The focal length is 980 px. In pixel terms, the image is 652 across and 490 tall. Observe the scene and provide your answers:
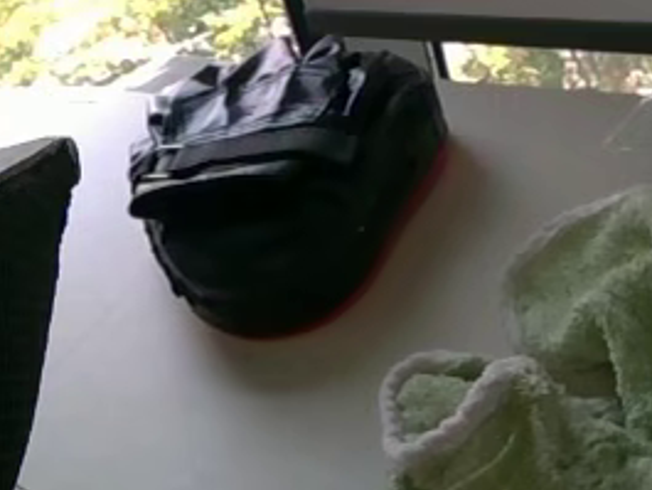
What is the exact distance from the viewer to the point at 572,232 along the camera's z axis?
1.627 feet

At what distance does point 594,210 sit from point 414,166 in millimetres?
152

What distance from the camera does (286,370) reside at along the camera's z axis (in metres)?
0.529

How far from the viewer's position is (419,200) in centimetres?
61.5

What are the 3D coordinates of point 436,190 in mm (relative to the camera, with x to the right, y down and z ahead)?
(66, -33, 616)

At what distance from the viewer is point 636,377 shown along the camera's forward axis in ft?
1.288

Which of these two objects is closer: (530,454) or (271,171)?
(530,454)

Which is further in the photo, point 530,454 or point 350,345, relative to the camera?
point 350,345

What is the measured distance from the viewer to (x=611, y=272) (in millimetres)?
417

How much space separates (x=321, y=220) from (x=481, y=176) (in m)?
0.129

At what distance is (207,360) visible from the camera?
0.558 metres

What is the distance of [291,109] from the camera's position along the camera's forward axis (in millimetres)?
559

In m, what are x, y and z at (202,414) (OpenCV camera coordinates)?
(-0.064, 0.086, 0.523)

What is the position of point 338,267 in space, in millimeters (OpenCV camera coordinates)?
(5, 11, 545)

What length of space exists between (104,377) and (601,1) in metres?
0.441

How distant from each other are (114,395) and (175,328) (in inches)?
2.17

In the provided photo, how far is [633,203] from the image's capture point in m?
0.449

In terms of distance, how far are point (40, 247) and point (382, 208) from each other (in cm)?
49.6

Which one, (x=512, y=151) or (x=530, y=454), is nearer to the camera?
(x=530, y=454)

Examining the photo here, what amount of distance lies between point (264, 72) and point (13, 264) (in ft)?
1.754

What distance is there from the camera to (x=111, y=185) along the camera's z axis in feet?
2.420
